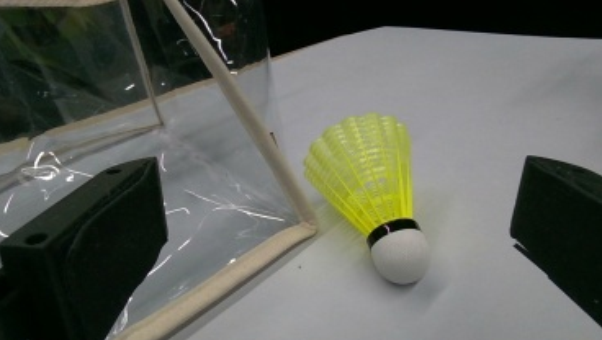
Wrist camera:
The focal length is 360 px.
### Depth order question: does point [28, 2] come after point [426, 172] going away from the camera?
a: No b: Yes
a

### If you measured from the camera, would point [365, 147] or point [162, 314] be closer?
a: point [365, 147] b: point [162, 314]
b

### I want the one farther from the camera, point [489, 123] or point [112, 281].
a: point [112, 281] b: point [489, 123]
b

